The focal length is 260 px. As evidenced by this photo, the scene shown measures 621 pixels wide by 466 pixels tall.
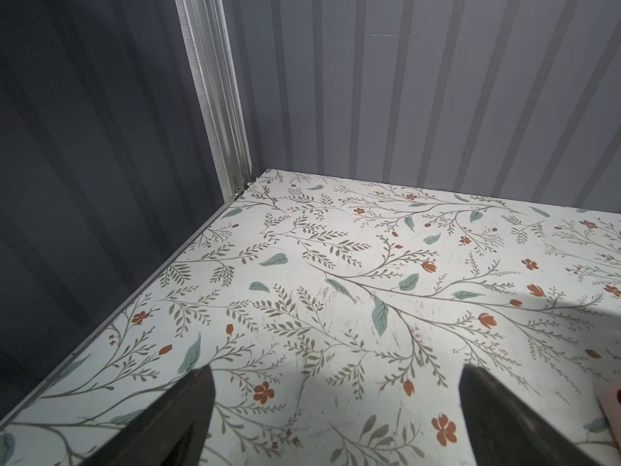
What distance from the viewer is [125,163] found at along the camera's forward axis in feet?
1.05

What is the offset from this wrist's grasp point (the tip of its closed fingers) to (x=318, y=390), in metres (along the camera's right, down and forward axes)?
(-0.002, 0.060, 0.101)

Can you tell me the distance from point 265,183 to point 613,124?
20.08 inches

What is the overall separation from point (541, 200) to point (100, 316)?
2.034 feet

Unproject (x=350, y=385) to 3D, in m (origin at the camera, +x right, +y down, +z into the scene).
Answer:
(0.031, 0.108, 0.195)

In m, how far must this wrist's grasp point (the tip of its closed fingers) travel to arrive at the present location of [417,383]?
0.14

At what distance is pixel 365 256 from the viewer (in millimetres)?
303

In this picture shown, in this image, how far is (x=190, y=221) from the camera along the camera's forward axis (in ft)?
1.38

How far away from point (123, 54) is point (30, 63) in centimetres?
8.7

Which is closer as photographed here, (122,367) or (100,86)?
(122,367)

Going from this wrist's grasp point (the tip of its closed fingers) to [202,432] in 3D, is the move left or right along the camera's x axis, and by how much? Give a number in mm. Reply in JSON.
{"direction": "left", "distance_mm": 48}

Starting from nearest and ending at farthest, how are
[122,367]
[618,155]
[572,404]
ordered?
[572,404] → [122,367] → [618,155]

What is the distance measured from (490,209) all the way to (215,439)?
16.40 inches

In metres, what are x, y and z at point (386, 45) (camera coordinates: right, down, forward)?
(0.105, -0.240, 0.348)

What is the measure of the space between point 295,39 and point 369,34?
10.8 centimetres

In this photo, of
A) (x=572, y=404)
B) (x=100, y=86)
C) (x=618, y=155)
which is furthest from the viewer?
(x=618, y=155)

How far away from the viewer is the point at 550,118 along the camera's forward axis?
330 mm

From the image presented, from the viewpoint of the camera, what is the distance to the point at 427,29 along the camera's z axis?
0.32m

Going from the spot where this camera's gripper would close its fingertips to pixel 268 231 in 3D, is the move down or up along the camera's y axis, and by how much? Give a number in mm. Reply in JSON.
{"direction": "up", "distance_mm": 52}

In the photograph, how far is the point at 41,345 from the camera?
26.3cm

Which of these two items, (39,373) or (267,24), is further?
(267,24)

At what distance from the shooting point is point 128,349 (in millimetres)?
239

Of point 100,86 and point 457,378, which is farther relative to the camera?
point 100,86

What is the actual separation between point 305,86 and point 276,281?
29.5 centimetres

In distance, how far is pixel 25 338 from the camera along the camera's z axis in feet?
0.82

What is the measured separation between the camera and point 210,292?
282mm

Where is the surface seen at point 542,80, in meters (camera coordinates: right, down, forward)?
(0.302, -0.186, 0.313)
